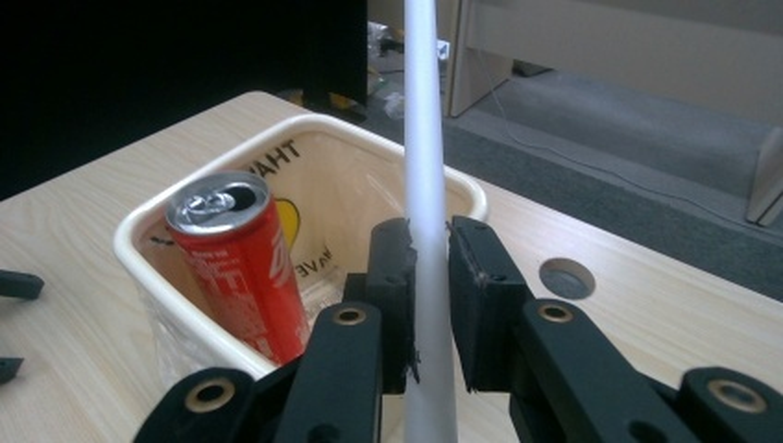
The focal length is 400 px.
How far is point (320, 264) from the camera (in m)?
0.355
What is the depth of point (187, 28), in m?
1.035
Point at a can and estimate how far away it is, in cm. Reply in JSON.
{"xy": [220, 211], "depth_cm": 21.1}
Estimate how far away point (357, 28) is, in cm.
151.0
